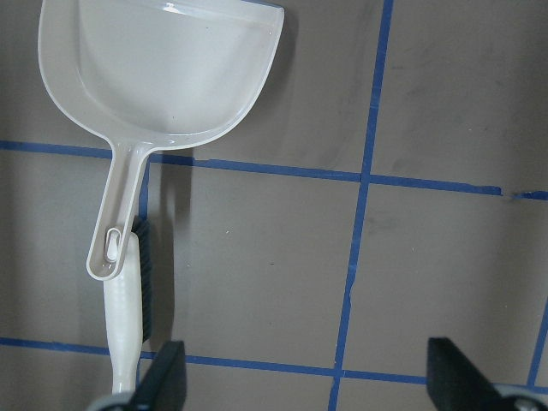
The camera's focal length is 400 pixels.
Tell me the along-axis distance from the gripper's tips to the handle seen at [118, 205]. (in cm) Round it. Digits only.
22
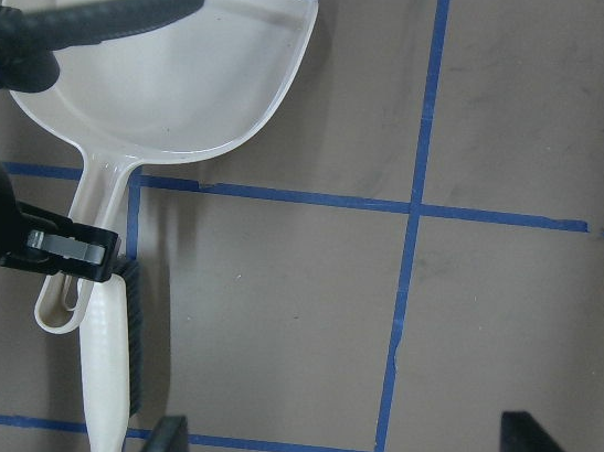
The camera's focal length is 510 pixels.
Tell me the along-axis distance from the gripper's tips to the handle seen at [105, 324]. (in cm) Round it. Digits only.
25
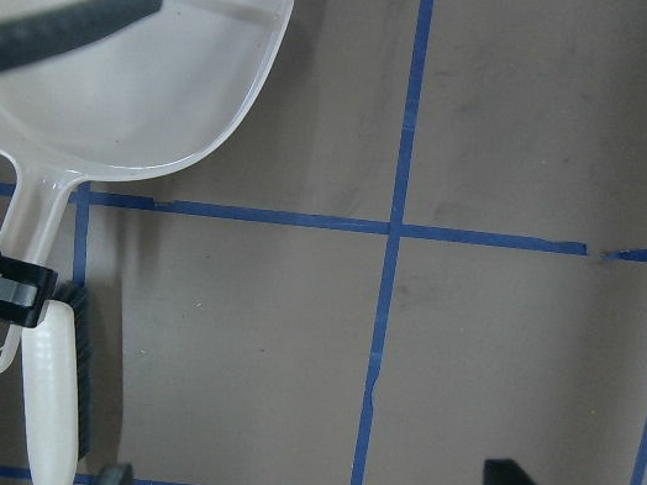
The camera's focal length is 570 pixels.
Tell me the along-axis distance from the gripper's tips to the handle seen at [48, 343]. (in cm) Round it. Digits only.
25
